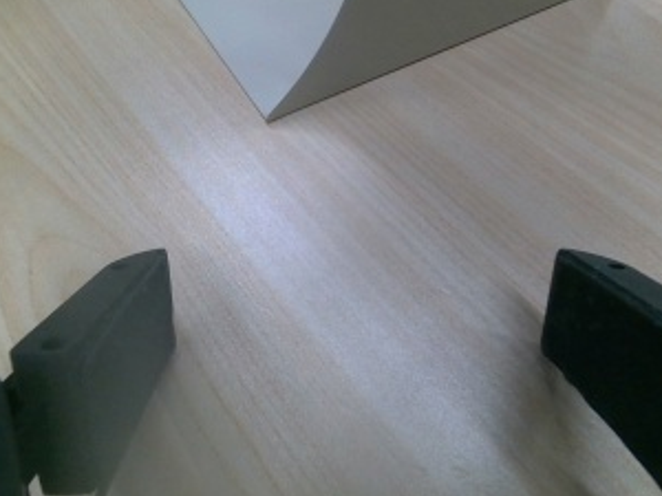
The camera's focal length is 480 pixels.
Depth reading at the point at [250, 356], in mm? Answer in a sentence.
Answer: The distance from the camera to the point at [250, 356] is 102 millimetres.
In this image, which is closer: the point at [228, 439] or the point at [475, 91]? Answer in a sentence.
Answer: Between the point at [228, 439] and the point at [475, 91], the one that comes first in depth is the point at [228, 439].
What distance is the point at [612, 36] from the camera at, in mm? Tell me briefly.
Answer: The point at [612, 36] is at a depth of 154 millimetres.
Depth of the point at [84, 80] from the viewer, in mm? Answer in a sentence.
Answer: The estimated depth of the point at [84, 80] from the camera is 142 millimetres.
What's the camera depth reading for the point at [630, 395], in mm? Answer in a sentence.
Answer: From the look of it, the point at [630, 395] is 72 millimetres from the camera.
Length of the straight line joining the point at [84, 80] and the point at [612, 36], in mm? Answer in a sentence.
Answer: Between the point at [84, 80] and the point at [612, 36], the distance is 165 millimetres.
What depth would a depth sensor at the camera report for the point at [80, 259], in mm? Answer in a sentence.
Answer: The camera sees the point at [80, 259] at a depth of 112 millimetres.
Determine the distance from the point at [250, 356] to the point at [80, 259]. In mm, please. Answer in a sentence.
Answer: The straight-line distance between the point at [250, 356] and the point at [80, 259] is 48 millimetres.
